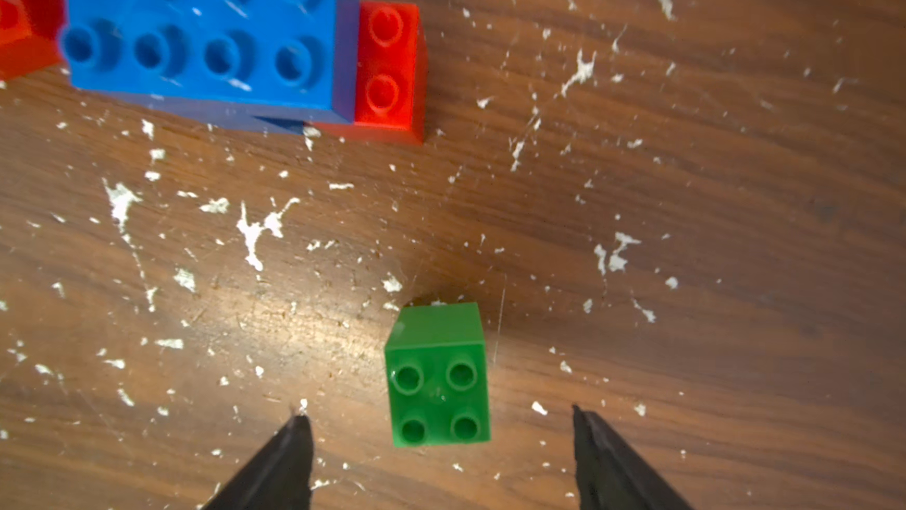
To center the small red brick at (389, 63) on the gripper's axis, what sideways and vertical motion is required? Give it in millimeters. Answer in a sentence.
The sideways and vertical offset from the gripper's axis to the small red brick at (389, 63) is 13 mm left and 85 mm up.
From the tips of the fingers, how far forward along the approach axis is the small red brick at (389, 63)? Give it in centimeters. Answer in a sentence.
The gripper's remaining advance to be level with the small red brick at (389, 63) is 4.5 cm.
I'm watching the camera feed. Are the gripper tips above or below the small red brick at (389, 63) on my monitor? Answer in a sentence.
In the picture, the gripper tips are below the small red brick at (389, 63).
